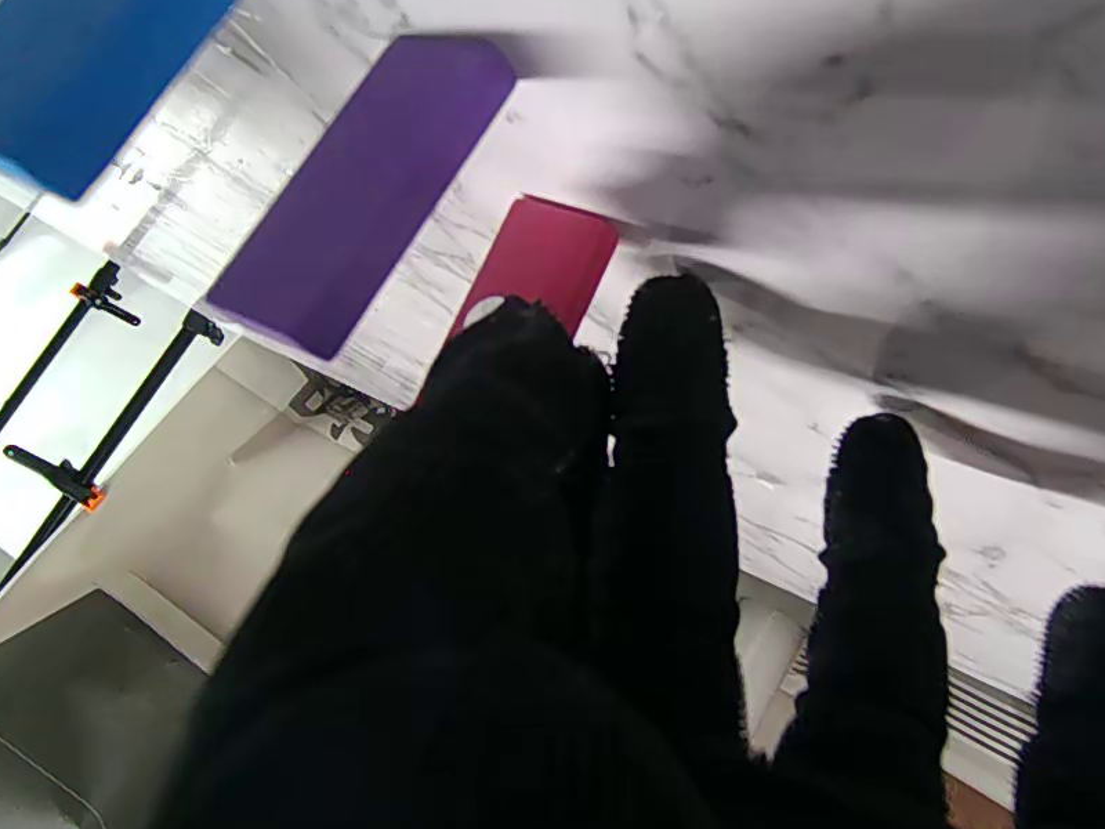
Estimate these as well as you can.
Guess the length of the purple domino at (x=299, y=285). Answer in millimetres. I'd say 43 millimetres.
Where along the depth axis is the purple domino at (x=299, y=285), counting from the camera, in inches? The depth is 3.3 inches.
